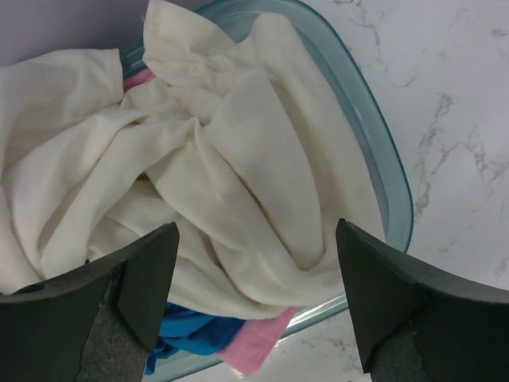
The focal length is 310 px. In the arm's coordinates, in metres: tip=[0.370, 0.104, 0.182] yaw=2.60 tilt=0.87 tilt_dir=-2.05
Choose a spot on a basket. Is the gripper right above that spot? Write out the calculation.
Basket: at (385, 184)
Spot straight below the gripper: (260, 223)
Offset right in the image ≈ 0.087 m
Offset up in the image ≈ 0.023 m
Image right, in the arm's axes = (cos(yaw), sin(yaw)) = (cos(2.60), sin(2.60)) = (-0.857, 0.516)
Image up, in the arm's axes = (-sin(yaw), cos(yaw)) = (-0.516, -0.857)
Move = offset right × image right + offset up × image up = 0.087 × (-0.857, 0.516) + 0.023 × (-0.516, -0.857) = (-0.086, 0.025) m
New position = tip + move = (0.370, 0.104) + (-0.086, 0.025) = (0.284, 0.129) m
Length of the move = √((-0.086)² + 0.025²) = 0.090 m
Lined up (within 0.02 m)? 0.090 ≥ 0.02, so no
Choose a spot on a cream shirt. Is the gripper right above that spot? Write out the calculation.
Cream shirt: at (238, 159)
Spot straight below the gripper: (260, 223)
Offset right in the image ≈ -0.011 m
Offset up in the image ≈ 0.037 m
Image right, in the arm's axes = (cos(yaw), sin(yaw)) = (cos(2.60), sin(2.60)) = (-0.857, 0.516)
Image up, in the arm's axes = (-sin(yaw), cos(yaw)) = (-0.516, -0.857)
Move = offset right × image right + offset up × image up = -0.011 × (-0.857, 0.516) + 0.037 × (-0.516, -0.857) = (-0.010, -0.037) m
New position = tip + move = (0.370, 0.104) + (-0.010, -0.037) = (0.360, 0.067) m
Length of the move = √((-0.010)² + (-0.037)²) = 0.038 m
Lined up (within 0.02 m)? 0.038 ≥ 0.02, so no
